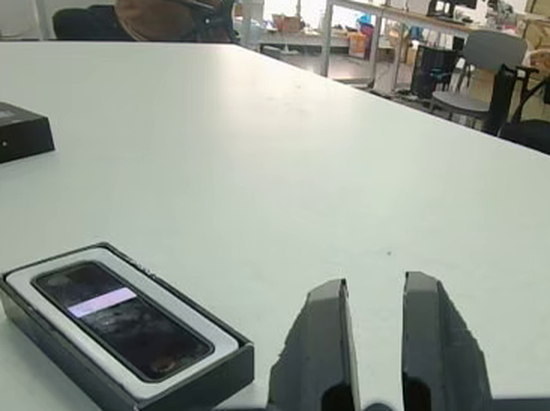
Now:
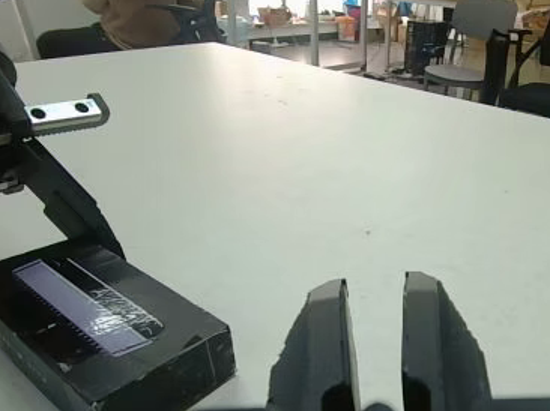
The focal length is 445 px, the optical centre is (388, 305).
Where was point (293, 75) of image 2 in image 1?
[305, 84]
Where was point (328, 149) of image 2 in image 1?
[344, 164]
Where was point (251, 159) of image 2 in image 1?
[268, 166]
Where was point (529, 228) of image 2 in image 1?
[541, 266]
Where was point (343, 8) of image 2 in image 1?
[356, 24]
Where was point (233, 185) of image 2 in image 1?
[250, 190]
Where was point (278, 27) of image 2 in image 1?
[290, 35]
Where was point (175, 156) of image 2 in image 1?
[191, 154]
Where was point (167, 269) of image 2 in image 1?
[181, 270]
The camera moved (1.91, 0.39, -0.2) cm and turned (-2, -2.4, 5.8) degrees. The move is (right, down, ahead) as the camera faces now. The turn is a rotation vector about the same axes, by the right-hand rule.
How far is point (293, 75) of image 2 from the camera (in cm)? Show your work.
In image 1: (305, 84)
Lens distortion: small
Corrected for the turn = (305, 84) rotated by (2, 2.4, -5.8) degrees = (300, 75)
Parallax in x = 300 - 293 = 7 px, too small to triangulate
Estimated depth ≈ 67.1 cm
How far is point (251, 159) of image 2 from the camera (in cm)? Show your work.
In image 1: (268, 166)
Lens distortion: small
Corrected for the turn = (268, 166) rotated by (2, 2.4, -5.8) degrees = (272, 162)
Parallax in x = 272 - 251 = 21 px
Pixels from centre = 272 - 388 = -116 px
Depth = (focal length · move right - pixels from centre · move ahead) / parallax = (445 · 1.91 - (-116) · (-0.2)) / 21 = (849.95 - 23.2) / 21 = 826.75 / 21 = 39.4 cm
